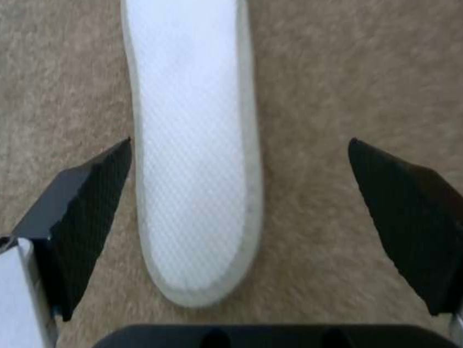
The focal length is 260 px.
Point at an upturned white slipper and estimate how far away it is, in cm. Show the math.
Position in the image: (191, 117)
Edge pixels: (134, 132), (257, 122)
Size in the image = √((257 − 134)² + (132 − 122)²) = 123 px
True size ≈ 8.2 cm
Depth = focal length × true size / size in the image = 260 × 8.2 / 123 = 17.3 cm
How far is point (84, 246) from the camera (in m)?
0.08
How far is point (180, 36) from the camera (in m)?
0.18
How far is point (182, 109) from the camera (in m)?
0.17
